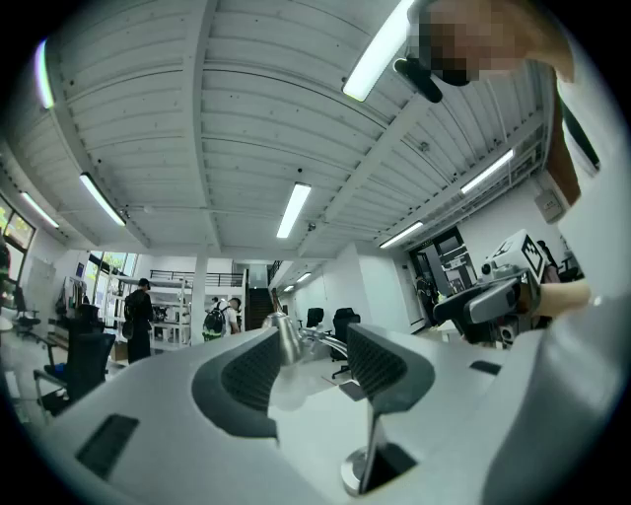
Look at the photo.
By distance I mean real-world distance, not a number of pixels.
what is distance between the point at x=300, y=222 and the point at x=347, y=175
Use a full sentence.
The point at x=300, y=222 and the point at x=347, y=175 sit about 129.7 centimetres from each other.
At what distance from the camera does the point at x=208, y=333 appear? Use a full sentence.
Relative to the camera, the point at x=208, y=333 sits at a depth of 170.3 centimetres.
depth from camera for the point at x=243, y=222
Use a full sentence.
Seen from the camera, the point at x=243, y=222 lies at a depth of 260.9 centimetres.
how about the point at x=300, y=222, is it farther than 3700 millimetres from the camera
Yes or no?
No
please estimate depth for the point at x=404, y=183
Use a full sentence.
In this image, the depth of the point at x=404, y=183 is roughly 228.1 centimetres.
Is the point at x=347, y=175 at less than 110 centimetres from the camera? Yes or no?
No
